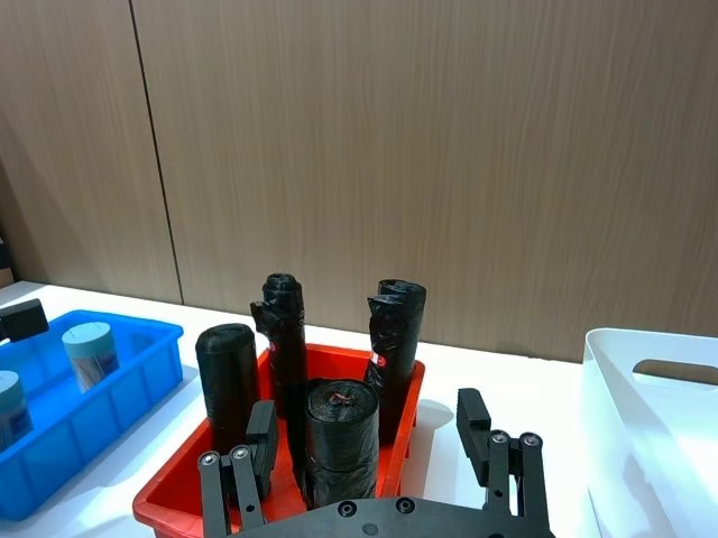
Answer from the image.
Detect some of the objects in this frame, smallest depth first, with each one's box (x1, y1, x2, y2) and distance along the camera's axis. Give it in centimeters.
- black plastic bag roll: [305, 380, 379, 509]; 25.9 cm
- black plastic bag roll: [195, 324, 259, 454]; 33.0 cm
- red plastic bin: [134, 344, 425, 538]; 33.3 cm
- blue plastic bin: [0, 310, 183, 521]; 40.5 cm
- black plastic bag roll: [365, 279, 426, 444]; 41.4 cm
- white plastic basket: [582, 328, 718, 538]; 43.8 cm
- black plastic bag roll: [250, 273, 307, 489]; 44.4 cm
- container with teal lid: [62, 322, 119, 392]; 48.9 cm

